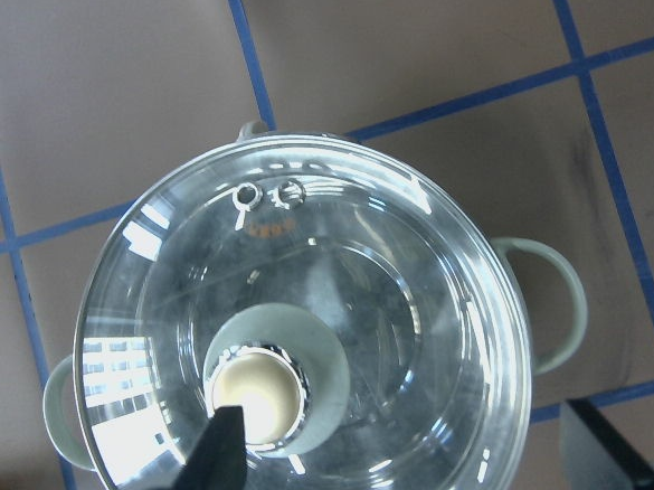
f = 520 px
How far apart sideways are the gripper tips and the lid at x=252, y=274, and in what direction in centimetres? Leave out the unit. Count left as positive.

8

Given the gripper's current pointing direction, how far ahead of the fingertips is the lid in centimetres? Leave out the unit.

18

